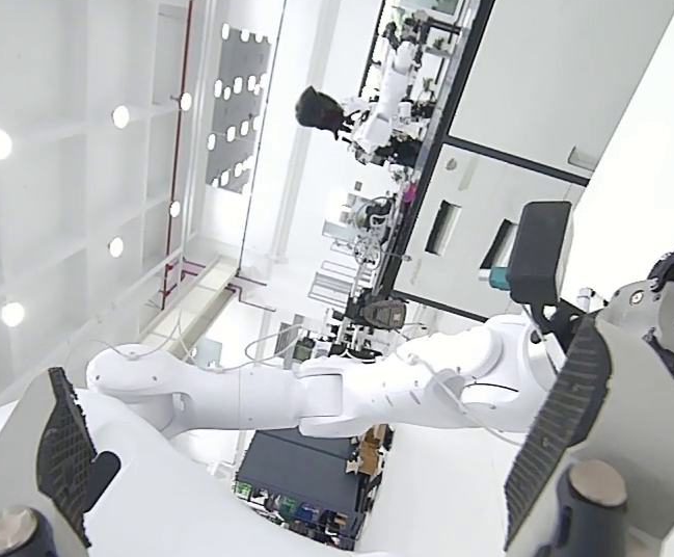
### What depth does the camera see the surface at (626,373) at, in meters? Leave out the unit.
0.088

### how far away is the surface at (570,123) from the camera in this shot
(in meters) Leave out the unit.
0.999

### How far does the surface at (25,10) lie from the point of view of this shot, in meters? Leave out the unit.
4.076

